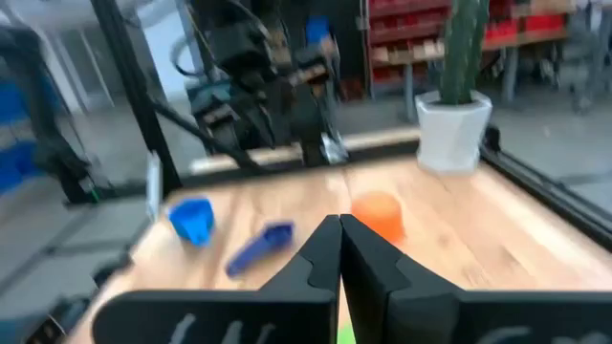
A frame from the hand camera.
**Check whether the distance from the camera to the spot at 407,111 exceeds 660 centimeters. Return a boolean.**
false

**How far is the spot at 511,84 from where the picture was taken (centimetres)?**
305 centimeters

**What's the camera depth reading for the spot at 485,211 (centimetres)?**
49 centimeters

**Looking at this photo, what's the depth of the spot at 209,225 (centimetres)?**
56 centimeters

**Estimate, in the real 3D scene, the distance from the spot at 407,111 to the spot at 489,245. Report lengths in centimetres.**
314 centimeters

